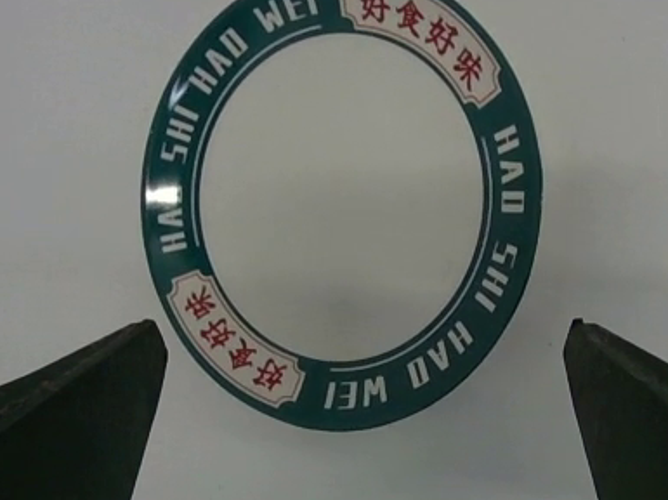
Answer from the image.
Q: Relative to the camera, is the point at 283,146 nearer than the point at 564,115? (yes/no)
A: No.
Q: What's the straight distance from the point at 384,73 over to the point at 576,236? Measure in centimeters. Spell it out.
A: Ten centimetres.
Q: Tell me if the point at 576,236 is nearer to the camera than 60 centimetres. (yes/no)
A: Yes.
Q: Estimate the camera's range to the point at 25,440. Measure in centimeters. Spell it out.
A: Ten centimetres.
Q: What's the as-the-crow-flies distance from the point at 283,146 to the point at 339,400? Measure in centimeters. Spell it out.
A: Eleven centimetres.
